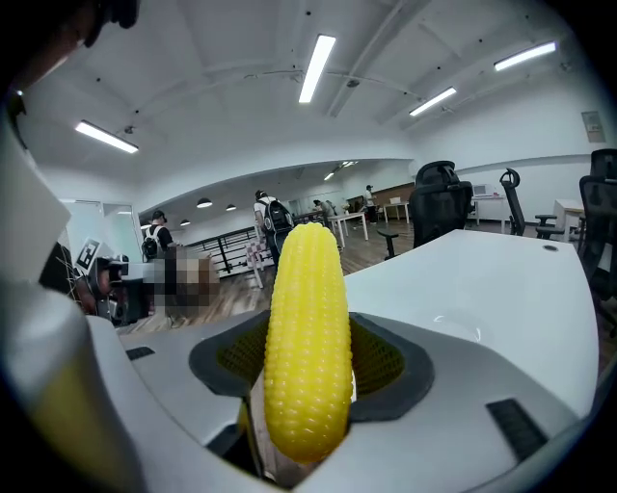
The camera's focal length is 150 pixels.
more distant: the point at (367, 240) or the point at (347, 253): point at (367, 240)
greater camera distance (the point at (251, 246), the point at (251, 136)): point at (251, 136)
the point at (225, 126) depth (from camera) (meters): 2.58
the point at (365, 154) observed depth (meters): 3.58
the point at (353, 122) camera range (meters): 3.28
